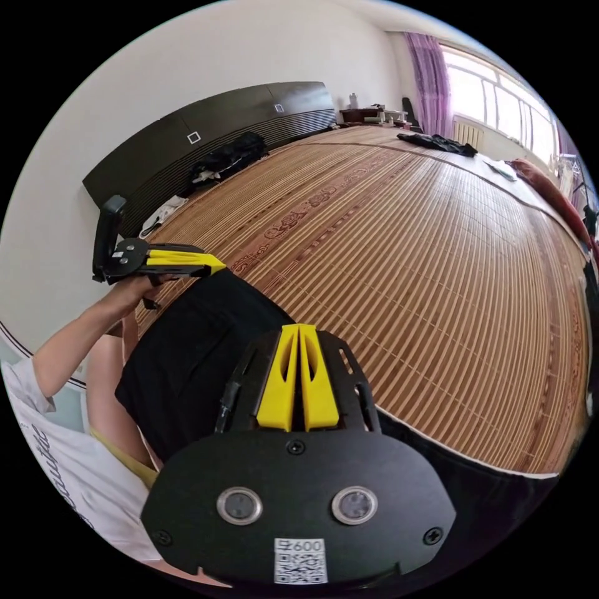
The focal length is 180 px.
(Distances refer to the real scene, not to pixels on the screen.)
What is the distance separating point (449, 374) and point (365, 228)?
329 mm

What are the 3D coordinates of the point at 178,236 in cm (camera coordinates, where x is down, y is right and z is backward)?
(-29.7, -50.3, -59.6)

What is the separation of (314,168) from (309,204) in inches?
13.67

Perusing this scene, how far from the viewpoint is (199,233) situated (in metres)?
0.550

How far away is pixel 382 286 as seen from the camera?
0.906 ft

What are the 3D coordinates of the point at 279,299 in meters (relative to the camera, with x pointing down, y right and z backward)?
(-0.016, -0.035, -0.311)

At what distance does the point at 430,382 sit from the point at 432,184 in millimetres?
623

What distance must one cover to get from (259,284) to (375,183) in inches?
19.61

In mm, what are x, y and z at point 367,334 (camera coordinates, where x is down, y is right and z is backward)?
(39, 100, -244)

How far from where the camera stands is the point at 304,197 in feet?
1.615

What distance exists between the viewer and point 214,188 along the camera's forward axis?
0.838m

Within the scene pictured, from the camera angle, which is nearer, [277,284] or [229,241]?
[277,284]

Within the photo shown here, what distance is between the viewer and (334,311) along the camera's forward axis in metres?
0.276

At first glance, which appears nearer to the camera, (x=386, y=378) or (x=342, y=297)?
(x=386, y=378)

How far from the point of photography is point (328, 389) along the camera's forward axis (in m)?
0.071

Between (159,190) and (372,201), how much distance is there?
158.1 cm

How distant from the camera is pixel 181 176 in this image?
1.010 meters

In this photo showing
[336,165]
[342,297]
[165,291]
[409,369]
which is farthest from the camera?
[336,165]

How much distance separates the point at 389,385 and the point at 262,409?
0.202 metres

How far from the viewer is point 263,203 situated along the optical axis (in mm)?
540

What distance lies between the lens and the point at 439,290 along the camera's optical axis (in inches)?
9.62

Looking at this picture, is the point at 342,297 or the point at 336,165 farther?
the point at 336,165

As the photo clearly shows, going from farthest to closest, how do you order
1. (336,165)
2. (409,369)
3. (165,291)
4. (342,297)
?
(336,165) → (165,291) → (342,297) → (409,369)
